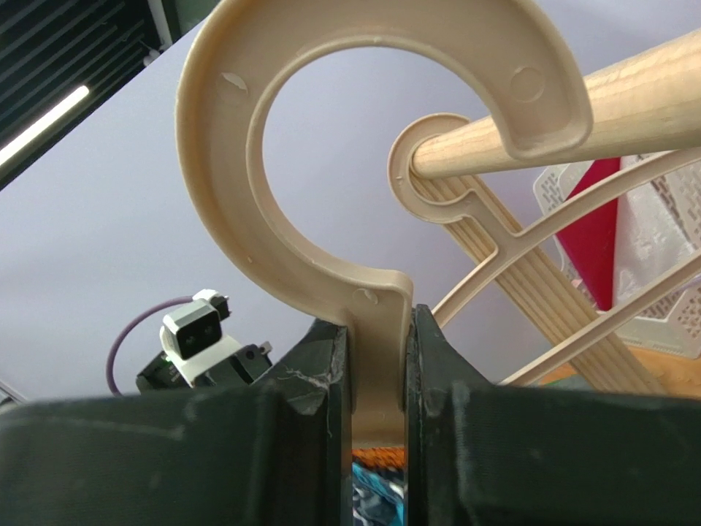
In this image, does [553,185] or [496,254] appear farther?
[553,185]

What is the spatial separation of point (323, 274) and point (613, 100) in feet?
0.299

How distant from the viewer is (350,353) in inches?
4.87

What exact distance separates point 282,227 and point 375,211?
0.802 m

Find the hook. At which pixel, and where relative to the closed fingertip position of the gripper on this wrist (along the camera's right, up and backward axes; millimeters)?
[243,120], offset (-33, 47, 48)

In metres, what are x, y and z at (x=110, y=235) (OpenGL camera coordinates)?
(-0.385, 0.044, -0.787)

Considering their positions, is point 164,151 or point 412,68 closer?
point 164,151

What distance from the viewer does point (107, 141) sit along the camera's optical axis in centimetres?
78.3

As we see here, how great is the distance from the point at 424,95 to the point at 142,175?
541mm

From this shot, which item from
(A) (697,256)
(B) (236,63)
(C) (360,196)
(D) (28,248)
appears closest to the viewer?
(B) (236,63)

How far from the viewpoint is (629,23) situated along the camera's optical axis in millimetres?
669

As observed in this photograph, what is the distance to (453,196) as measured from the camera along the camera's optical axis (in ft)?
1.166

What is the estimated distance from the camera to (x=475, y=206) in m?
0.354

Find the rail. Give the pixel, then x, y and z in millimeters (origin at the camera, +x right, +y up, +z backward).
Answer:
(693,98), at (75, 36, -97)

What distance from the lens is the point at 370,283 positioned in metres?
0.117

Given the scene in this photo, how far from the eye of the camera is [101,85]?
3023mm

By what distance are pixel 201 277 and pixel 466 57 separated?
0.781 meters

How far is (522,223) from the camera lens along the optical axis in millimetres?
987

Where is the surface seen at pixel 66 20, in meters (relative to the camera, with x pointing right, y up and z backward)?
(-1.429, 1.223, -2.464)
